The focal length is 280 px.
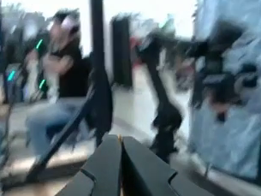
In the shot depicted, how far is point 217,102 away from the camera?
2.167 ft

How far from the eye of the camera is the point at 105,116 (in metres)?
0.817

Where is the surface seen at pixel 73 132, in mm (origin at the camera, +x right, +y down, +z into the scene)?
(-167, 99, 784)

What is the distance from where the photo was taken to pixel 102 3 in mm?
748

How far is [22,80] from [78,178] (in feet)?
7.824

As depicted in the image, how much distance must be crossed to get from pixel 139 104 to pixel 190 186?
4787mm

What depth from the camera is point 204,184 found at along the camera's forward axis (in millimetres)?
2476

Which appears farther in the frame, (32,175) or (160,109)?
(160,109)

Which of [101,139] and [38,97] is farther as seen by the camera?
[38,97]

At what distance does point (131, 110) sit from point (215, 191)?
2518mm

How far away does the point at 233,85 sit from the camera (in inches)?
25.11

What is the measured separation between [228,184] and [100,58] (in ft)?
6.900

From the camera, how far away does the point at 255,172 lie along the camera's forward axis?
92.39 inches

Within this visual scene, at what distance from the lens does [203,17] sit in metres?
2.591

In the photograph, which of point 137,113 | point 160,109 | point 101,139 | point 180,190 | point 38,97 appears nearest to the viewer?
point 180,190

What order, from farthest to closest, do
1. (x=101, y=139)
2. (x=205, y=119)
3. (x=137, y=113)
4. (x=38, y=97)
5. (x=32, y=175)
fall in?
1. (x=137, y=113)
2. (x=205, y=119)
3. (x=38, y=97)
4. (x=101, y=139)
5. (x=32, y=175)

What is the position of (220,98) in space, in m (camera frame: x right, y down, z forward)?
(0.199, 0.002, 0.653)

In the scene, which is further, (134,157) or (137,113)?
(137,113)

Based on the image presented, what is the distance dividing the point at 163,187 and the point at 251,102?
0.639 m

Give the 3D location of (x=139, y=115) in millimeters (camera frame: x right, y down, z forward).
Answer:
(119, 283, 4391)

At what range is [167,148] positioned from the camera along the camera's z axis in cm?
95.6

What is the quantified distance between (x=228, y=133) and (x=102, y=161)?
8.458 feet

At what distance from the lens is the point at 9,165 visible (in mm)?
805
